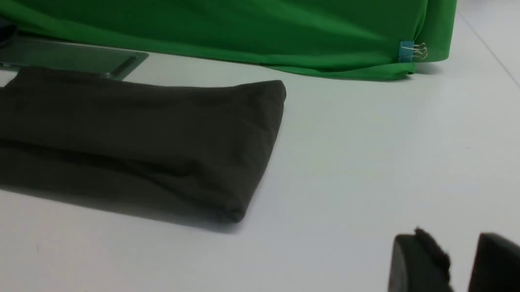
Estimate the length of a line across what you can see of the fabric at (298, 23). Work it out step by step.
Real size ≈ 67.4 cm
Edge pixels: (17, 23), (452, 23)
Apparent size = 452 - 17 = 435 px
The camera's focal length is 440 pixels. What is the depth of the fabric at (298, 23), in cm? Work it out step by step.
Depth = focal length * real size / apparent size = 440 * 67.4 / 435 = 68.2 cm
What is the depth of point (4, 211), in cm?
35.3
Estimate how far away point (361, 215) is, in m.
0.376
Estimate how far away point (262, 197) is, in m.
0.389
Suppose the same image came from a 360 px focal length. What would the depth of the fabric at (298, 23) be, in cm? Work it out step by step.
Depth = focal length * real size / apparent size = 360 * 67.4 / 435 = 55.8 cm
